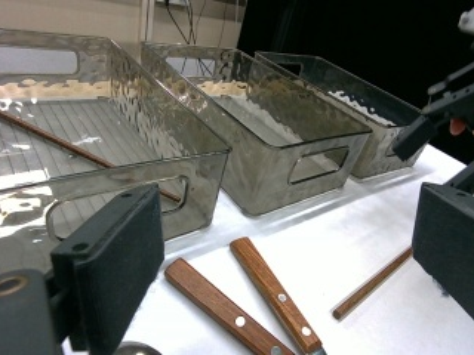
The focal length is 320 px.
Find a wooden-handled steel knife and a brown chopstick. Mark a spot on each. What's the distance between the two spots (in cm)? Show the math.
Wooden-handled steel knife: pixel (185, 278), depth ≈ 21.3 cm
Brown chopstick: pixel (3, 114), depth ≈ 31.5 cm
Difference in the image plane ≈ 24.3 cm
Depth difference = 31.5 - 21.3 = 10.2 cm
Distance = √(difference in the image plane² + depth difference²) = √(24.3² + 10.2²) = 26.4 cm
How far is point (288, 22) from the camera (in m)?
1.274
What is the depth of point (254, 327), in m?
0.195
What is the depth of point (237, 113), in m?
0.482
